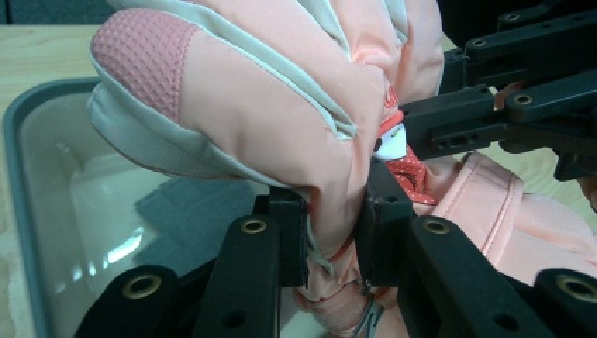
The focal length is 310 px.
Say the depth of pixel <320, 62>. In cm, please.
7.6 cm
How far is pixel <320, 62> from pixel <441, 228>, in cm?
5.0 cm
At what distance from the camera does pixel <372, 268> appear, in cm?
8.0 cm
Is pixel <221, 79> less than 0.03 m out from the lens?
no
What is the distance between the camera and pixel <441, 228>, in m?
0.071 m
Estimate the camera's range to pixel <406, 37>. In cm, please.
9.4 cm
